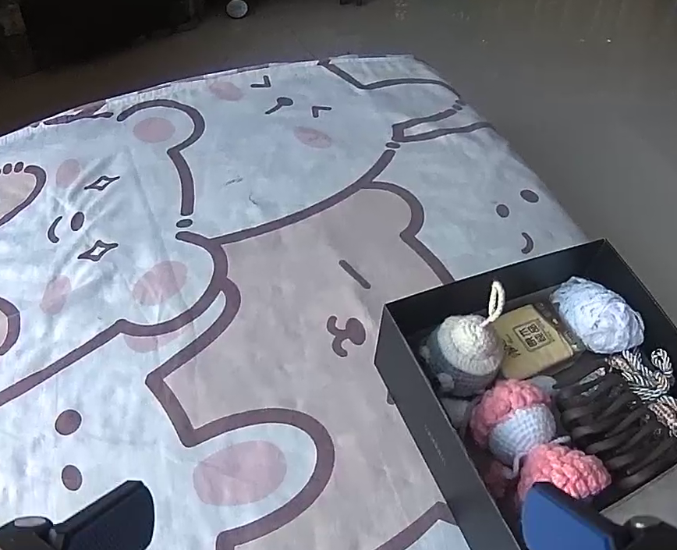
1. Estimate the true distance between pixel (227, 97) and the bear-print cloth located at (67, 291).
30.8 centimeters
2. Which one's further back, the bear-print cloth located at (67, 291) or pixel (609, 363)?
the bear-print cloth located at (67, 291)
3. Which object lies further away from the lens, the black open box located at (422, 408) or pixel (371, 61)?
pixel (371, 61)
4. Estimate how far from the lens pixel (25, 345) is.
42.2 centimeters
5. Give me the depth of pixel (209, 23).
120.1 centimeters
